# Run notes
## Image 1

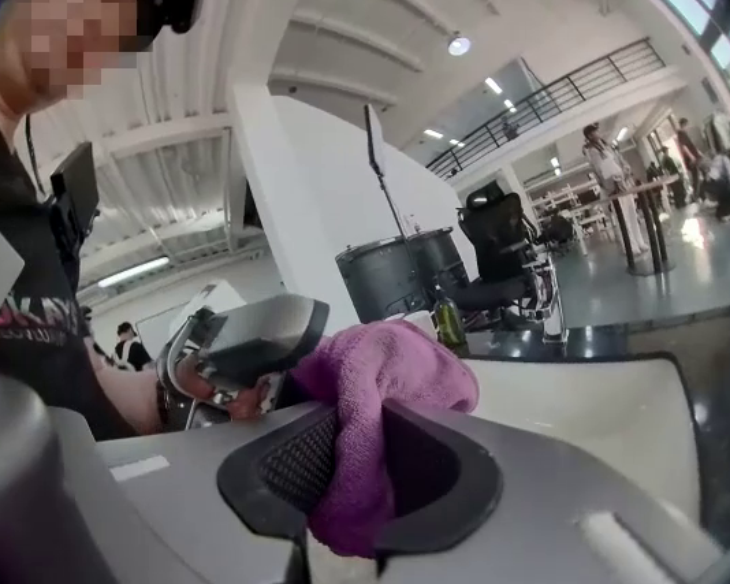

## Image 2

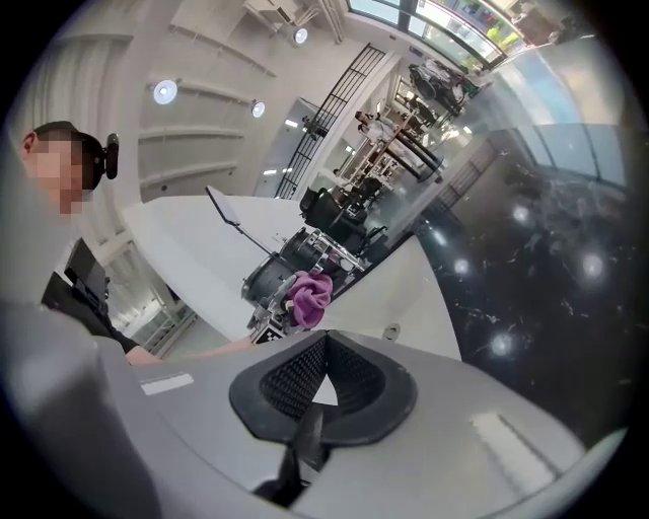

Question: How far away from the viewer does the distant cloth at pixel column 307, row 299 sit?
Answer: 1.0 ft.

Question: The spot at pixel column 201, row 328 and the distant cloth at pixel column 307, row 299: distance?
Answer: 12.8 ft.

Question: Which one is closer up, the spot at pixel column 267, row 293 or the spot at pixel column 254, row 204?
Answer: The spot at pixel column 267, row 293.

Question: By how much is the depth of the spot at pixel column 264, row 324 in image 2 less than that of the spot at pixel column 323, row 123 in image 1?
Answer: 6.6 ft.

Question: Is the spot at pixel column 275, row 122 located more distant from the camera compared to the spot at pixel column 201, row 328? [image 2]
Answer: Yes.

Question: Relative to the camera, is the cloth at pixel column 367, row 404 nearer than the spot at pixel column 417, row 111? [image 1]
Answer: Yes.

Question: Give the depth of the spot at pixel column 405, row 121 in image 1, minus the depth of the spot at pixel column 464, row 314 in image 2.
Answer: 14.8 ft.

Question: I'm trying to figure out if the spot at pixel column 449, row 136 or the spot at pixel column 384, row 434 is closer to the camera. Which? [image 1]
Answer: The spot at pixel column 384, row 434.

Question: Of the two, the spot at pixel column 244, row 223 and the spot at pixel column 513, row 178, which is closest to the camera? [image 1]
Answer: The spot at pixel column 244, row 223.

